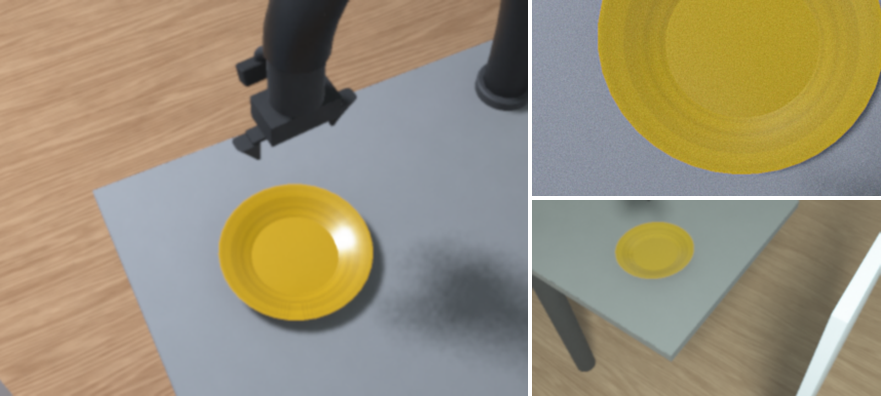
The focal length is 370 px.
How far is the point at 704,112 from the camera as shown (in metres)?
0.317

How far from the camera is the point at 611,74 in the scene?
29.3 centimetres

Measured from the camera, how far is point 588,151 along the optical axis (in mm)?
352

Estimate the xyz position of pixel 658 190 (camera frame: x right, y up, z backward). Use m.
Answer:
(-0.044, -0.087, -0.364)

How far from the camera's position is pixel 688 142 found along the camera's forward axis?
1.045ft

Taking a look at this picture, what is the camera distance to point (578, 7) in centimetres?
29.5

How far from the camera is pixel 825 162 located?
334mm

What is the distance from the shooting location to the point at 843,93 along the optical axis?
286mm

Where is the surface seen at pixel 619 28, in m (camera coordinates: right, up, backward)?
(-0.063, 0.051, -0.280)

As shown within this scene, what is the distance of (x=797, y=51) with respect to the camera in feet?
0.941

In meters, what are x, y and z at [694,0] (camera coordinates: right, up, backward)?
(-0.009, 0.073, -0.278)

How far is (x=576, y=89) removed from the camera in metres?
0.326
